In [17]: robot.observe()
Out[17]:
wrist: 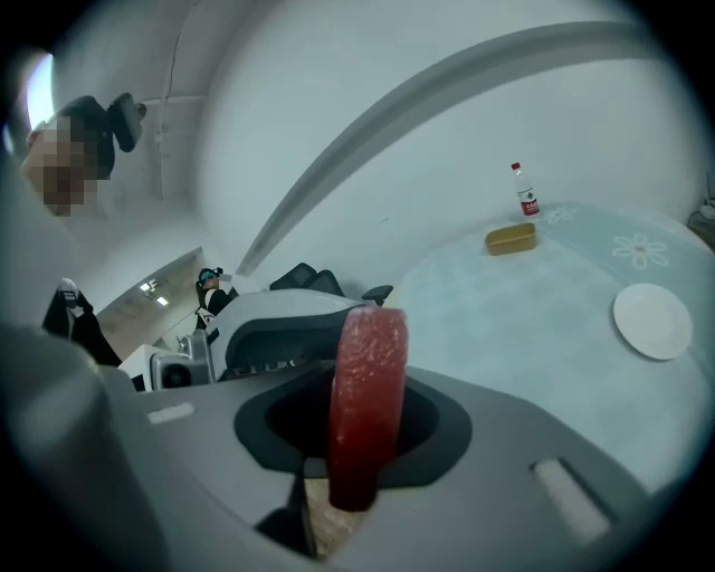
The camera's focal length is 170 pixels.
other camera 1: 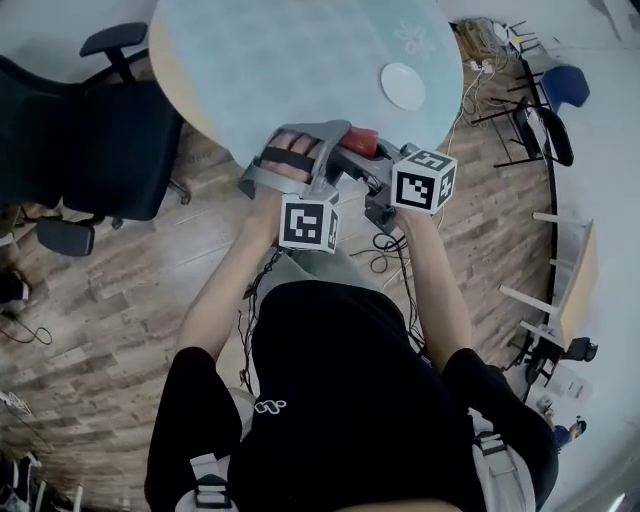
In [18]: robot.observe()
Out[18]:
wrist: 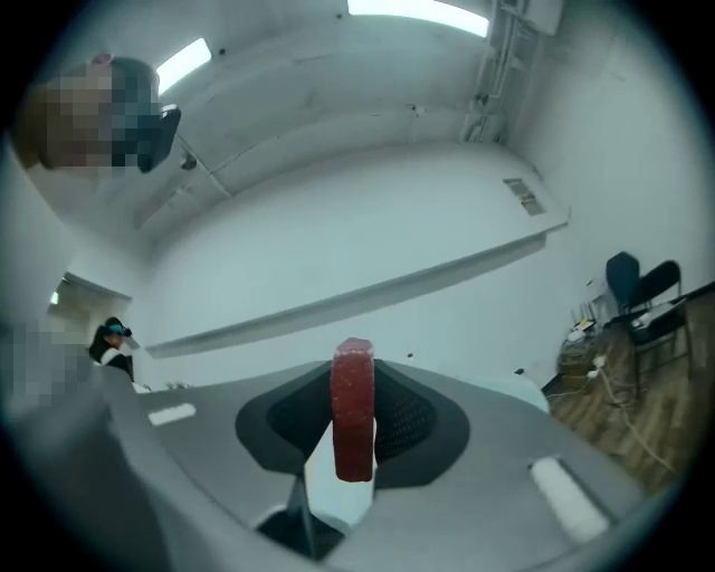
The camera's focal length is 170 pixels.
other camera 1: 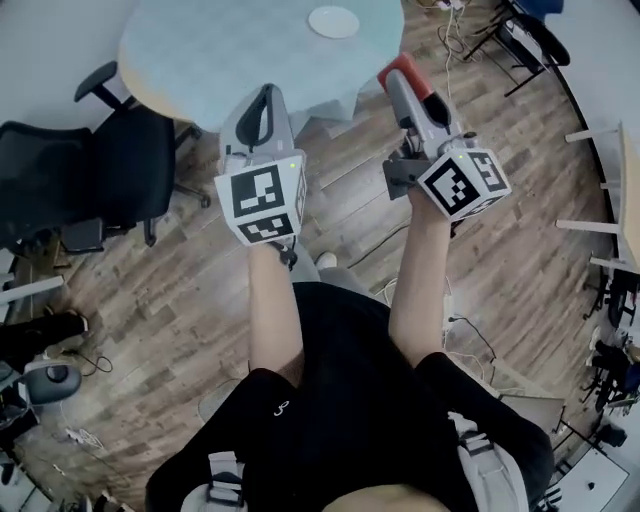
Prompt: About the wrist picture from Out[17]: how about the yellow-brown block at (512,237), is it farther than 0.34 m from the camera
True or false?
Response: True.

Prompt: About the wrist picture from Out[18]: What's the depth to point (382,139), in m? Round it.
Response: 1.56

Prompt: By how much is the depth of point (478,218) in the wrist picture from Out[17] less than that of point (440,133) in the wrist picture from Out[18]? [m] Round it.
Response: 0.76

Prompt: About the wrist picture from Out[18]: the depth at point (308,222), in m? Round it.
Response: 1.45

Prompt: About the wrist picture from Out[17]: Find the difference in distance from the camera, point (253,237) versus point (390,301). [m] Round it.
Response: 0.88

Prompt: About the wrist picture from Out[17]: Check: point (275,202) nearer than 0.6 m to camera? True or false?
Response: False.

